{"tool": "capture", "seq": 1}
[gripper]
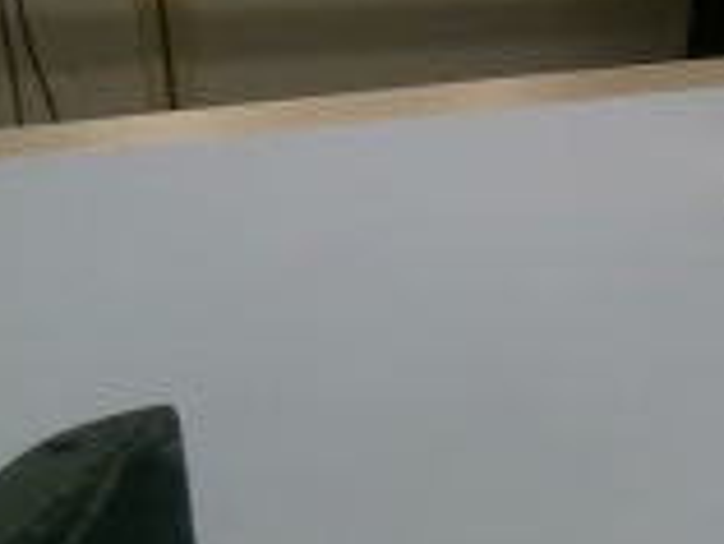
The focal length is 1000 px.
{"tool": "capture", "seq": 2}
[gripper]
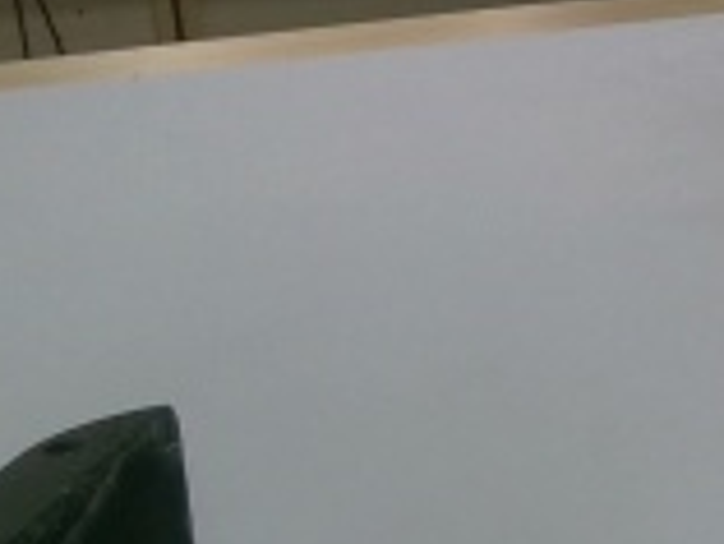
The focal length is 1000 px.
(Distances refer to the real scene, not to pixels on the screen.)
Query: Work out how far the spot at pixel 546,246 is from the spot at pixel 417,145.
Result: 0.09 m
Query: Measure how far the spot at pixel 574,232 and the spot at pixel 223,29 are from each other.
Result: 1.32 m
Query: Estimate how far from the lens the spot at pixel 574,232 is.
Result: 0.34 m
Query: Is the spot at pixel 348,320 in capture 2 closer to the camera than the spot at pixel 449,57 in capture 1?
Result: yes
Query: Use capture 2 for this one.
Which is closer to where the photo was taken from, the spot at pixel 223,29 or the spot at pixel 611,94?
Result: the spot at pixel 611,94
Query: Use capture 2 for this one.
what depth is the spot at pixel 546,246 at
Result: 0.33 m
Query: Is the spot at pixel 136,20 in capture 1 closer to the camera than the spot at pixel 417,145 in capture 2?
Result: no
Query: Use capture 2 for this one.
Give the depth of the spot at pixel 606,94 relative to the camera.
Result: 0.44 m
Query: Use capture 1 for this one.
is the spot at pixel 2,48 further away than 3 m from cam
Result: no
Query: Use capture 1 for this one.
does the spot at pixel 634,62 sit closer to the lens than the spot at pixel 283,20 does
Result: no
